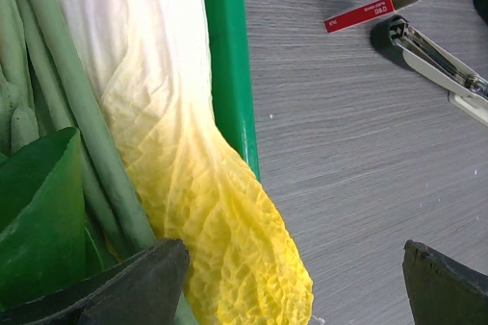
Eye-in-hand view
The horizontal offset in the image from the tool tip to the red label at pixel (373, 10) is 5.6 cm right.
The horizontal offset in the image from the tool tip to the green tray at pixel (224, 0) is 3.4 cm left.
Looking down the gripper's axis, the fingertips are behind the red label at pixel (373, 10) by 18.9 cm.
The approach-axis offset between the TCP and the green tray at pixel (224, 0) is 11.7 cm.
